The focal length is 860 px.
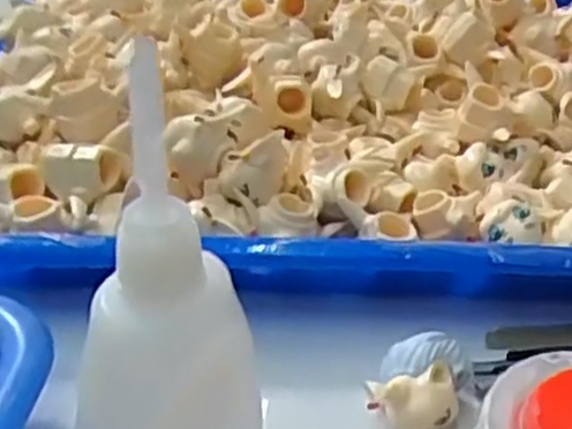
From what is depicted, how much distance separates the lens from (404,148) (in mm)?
304

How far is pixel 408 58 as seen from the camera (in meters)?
0.347

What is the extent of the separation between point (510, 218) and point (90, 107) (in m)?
0.138

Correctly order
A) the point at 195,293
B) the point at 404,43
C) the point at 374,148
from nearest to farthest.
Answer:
the point at 195,293
the point at 374,148
the point at 404,43

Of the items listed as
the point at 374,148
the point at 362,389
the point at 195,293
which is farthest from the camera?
the point at 374,148

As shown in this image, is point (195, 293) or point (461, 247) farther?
point (461, 247)

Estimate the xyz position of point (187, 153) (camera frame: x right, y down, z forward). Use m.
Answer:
(-0.030, -0.019, 0.274)

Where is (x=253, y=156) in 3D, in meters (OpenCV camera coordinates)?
(-0.010, -0.018, 0.273)

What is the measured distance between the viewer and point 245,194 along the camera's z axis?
0.899 feet

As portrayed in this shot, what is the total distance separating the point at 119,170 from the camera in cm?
27.5

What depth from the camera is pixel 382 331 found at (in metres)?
0.264

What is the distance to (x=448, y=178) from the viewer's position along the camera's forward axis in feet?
0.985

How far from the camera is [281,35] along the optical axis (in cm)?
34.9

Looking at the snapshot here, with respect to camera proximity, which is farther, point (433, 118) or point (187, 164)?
point (433, 118)

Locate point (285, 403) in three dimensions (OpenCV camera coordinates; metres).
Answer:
(0.000, 0.053, 0.243)

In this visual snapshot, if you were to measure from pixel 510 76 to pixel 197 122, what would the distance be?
5.67 inches

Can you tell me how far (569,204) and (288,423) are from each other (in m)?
0.119

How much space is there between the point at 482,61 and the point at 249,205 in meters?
0.126

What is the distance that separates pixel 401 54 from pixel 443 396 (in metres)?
0.177

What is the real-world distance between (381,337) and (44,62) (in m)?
0.155

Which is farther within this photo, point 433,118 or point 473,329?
point 433,118

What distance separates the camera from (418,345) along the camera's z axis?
226 millimetres

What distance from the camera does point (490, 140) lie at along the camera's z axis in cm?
30.1
